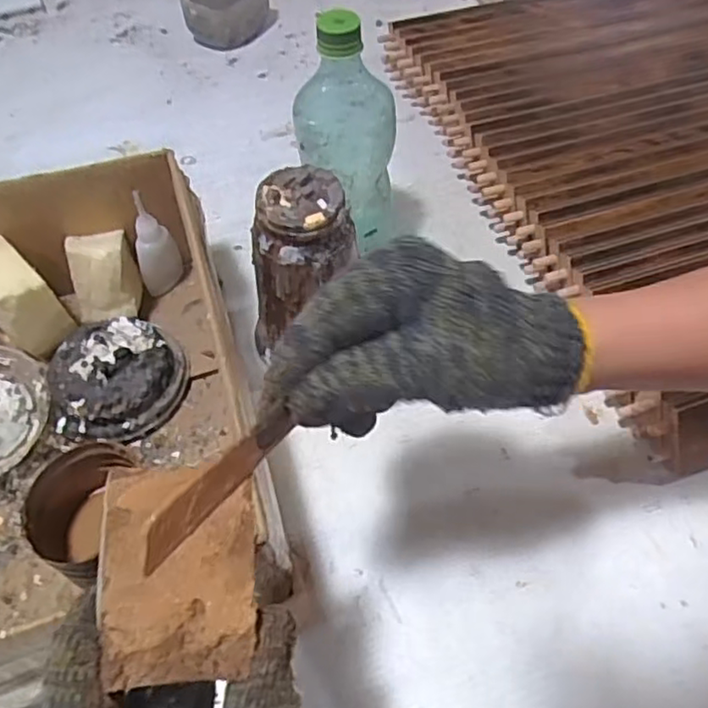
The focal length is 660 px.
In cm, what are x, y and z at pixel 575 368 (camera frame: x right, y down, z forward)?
(9.2, 0.6, 26.9)

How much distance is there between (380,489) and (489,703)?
0.144 metres

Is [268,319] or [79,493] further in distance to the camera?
[268,319]

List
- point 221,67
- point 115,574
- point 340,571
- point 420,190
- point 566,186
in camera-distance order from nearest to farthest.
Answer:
1. point 115,574
2. point 340,571
3. point 566,186
4. point 420,190
5. point 221,67

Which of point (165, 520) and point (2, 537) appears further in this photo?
point (2, 537)

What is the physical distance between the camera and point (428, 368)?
0.800ft

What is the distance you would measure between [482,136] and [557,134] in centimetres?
7.1

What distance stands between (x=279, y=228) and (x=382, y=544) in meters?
0.217

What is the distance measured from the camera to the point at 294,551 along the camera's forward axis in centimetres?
43.8

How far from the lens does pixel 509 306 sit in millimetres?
257

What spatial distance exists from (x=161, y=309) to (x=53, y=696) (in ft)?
1.202

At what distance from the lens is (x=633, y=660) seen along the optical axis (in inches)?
15.65

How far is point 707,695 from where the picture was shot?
38.6 centimetres

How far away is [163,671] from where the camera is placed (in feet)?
0.711

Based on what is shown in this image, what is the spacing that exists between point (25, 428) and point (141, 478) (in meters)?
0.296

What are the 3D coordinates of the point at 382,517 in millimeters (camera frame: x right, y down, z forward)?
(20, 111, 450)

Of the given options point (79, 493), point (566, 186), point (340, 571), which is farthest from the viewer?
point (566, 186)

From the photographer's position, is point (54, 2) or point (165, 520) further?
point (54, 2)

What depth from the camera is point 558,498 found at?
452 mm

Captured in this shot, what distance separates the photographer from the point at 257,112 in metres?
0.700

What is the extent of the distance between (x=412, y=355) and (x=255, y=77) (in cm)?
59.8

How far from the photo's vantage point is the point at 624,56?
671 millimetres

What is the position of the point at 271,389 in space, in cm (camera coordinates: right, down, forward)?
(-3.1, 1.3, 25.2)
